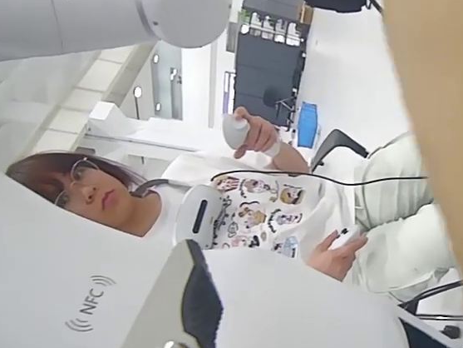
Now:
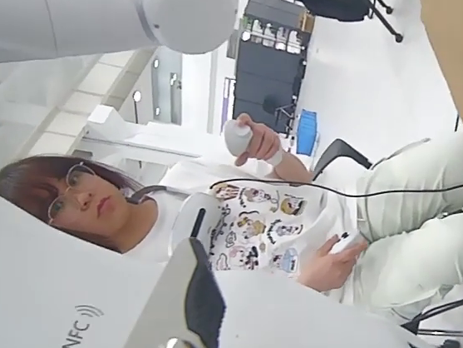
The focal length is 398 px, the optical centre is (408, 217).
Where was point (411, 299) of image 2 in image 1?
[408, 282]
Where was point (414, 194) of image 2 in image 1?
[409, 181]
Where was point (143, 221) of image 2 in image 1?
[147, 214]
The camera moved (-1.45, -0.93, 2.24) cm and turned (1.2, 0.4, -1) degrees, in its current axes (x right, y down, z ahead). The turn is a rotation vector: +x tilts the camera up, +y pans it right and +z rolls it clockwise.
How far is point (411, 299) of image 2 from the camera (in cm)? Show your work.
Match in image 1: (408, 282)
Lens distortion: small
Corrected for the turn = (408, 282) rotated by (-1.2, -0.4, 1) degrees = (404, 291)
Disparity in y = 291 − 299 = -8 px, too small to triangulate
Estimated depth ≈ 78.7 cm
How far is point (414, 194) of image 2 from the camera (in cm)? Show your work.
Match in image 1: (409, 181)
Lens distortion: small
Corrected for the turn = (409, 181) rotated by (-1.2, -0.4, 1) degrees = (407, 189)
Disparity in x = 407 − 414 = -7 px, too small to triangulate
Estimated depth ≈ 81.8 cm
